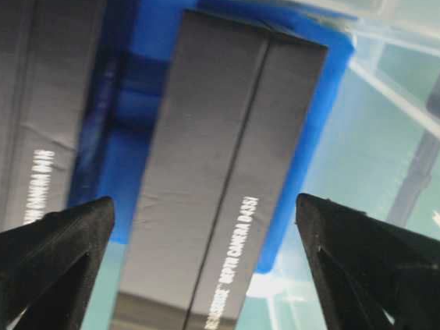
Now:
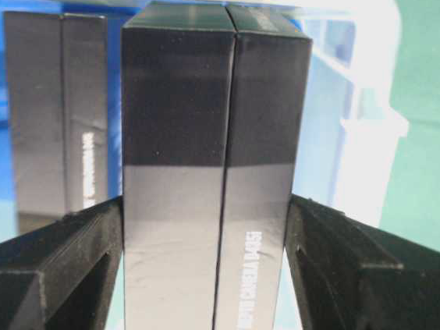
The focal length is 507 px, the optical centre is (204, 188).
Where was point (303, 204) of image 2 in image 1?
on the gripper
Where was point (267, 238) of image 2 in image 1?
moved
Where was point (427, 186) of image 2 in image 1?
out of view
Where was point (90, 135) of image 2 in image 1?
[48, 153]
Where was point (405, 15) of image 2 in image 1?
out of view
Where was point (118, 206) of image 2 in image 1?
on the gripper
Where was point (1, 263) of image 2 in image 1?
on the gripper
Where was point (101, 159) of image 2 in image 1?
[58, 188]
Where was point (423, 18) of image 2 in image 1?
out of view
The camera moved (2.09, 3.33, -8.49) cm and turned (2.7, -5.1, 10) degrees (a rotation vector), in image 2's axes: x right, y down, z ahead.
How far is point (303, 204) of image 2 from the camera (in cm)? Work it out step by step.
Match in image 1: it moves with the camera, so can't triangulate
Depth by eye ≈ 13.6 cm
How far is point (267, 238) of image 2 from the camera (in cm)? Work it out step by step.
Match in image 1: it moved, so can't triangulate
Depth by eye ≈ 14.8 cm
